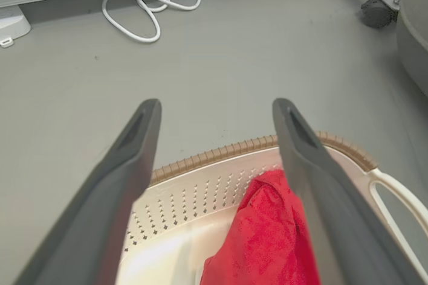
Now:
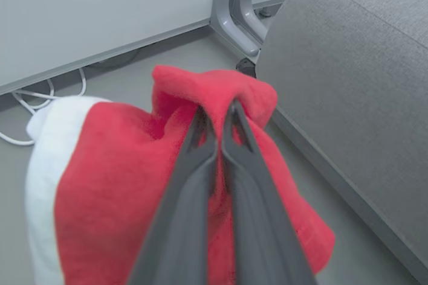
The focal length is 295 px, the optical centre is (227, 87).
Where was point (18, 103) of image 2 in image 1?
[136, 3]
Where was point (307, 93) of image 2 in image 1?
out of view
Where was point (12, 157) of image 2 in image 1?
[129, 51]
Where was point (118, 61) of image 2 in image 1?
out of view
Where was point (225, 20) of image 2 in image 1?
out of view
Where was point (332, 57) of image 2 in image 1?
out of view
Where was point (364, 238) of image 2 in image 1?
out of view
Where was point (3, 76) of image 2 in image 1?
out of view
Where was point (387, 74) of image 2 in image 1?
out of view
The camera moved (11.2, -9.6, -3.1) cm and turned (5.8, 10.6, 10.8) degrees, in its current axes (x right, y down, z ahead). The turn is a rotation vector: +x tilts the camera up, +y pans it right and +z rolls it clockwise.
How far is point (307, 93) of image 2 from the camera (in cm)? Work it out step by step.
In image 1: out of view, so can't triangulate
Depth by eye: about 44.4 cm
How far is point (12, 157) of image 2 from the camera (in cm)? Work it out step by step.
In image 1: (129, 51)
Lens distortion: too large to triangulate
Depth by eye: about 51.1 cm
